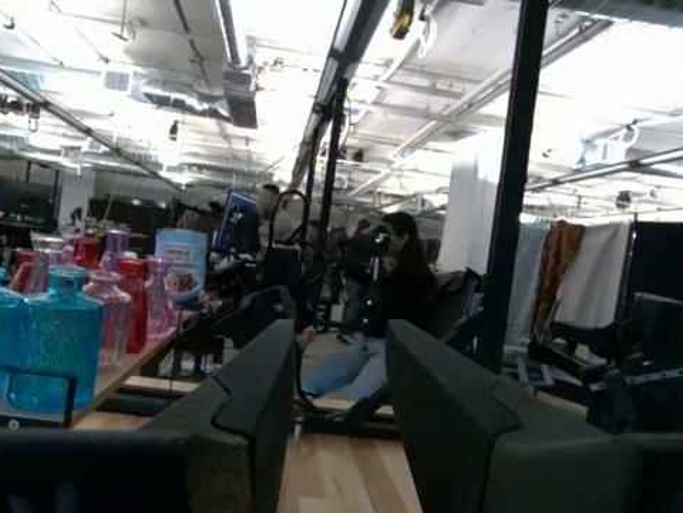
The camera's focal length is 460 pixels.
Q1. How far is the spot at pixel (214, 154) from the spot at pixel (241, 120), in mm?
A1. roughly 488 millimeters

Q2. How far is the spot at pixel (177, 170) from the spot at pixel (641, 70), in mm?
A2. roughly 3632 millimeters

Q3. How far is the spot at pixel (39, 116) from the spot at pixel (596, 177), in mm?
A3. roughly 4784 millimeters

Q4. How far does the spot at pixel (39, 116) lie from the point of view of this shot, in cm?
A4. roughly 388.5 centimeters

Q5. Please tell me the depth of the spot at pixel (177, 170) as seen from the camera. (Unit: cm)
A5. roughly 430.2 centimeters

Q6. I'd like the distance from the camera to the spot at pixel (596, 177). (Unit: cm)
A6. roughly 387.2 centimeters

